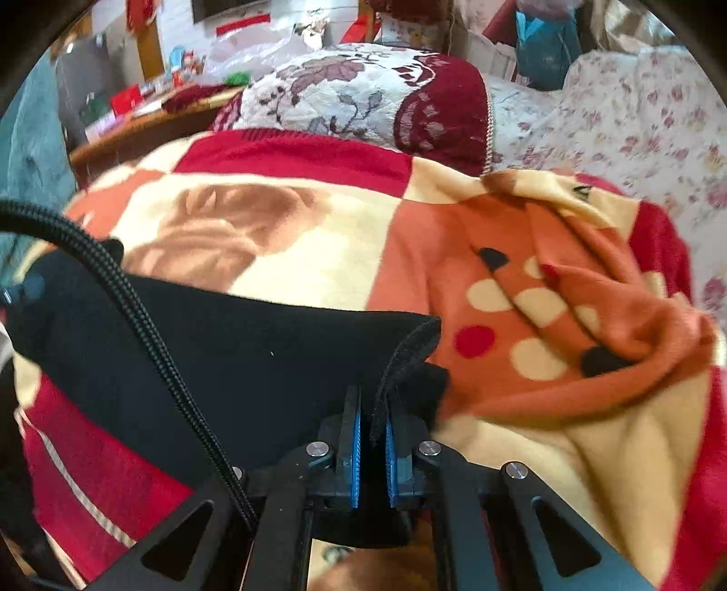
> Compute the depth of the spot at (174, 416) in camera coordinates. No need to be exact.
I'd estimate 115 millimetres.
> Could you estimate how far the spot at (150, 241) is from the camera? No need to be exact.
Close to 219 millimetres.
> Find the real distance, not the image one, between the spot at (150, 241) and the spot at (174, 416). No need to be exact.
I'd say 208 millimetres.
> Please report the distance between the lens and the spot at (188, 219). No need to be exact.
About 229 millimetres from the camera.
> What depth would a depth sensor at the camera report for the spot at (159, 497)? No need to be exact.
Somewhere near 115 millimetres.
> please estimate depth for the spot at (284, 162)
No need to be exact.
I'd say 285 millimetres.
